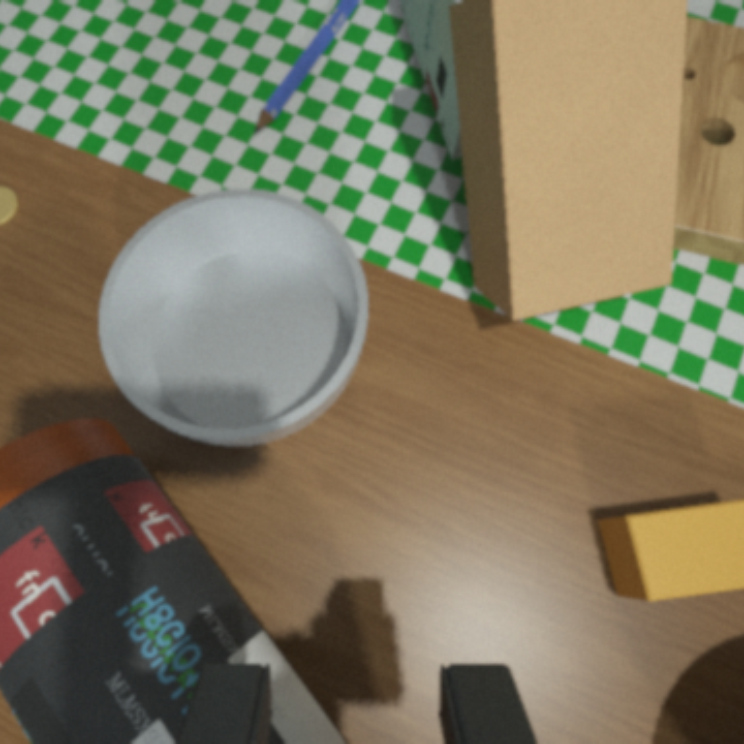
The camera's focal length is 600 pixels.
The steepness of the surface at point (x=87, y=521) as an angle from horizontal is 33°.
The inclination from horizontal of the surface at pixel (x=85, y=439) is 59°.
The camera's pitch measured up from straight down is 17°.
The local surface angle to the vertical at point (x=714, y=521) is 90°.
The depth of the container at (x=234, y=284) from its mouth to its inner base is 3 cm.
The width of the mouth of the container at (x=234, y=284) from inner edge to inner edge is 8 cm.
